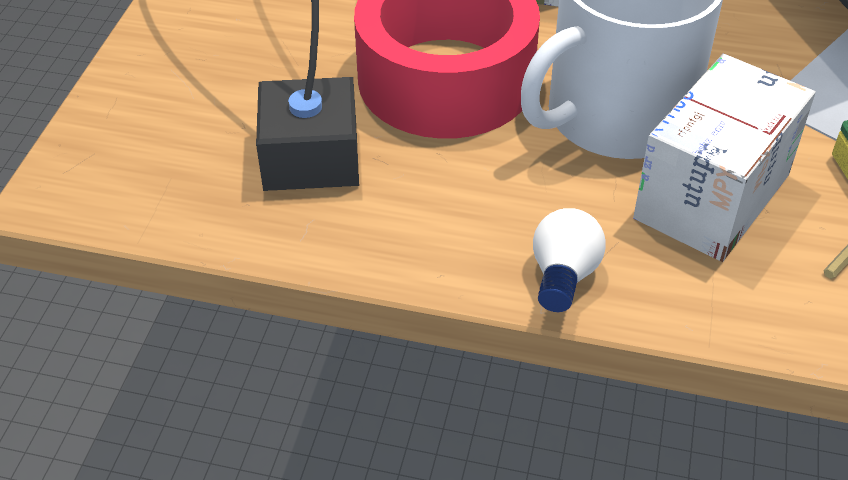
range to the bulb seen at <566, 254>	55.2 cm
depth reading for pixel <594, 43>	59.2 cm
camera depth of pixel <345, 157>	60.7 cm
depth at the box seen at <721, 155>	55.2 cm
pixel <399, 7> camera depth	68.0 cm
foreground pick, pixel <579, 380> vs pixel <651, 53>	pixel <651, 53>
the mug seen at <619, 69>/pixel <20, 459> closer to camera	the mug seen at <619, 69>
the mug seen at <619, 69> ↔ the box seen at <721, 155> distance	7.7 cm
